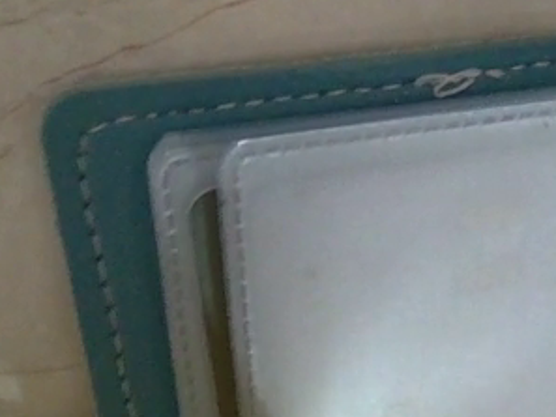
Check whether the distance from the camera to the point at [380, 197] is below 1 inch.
No.
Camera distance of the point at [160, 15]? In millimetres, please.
74 millimetres.
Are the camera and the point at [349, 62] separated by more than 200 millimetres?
No.
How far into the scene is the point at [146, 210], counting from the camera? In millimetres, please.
76 millimetres.
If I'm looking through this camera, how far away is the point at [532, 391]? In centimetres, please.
9.0 centimetres.
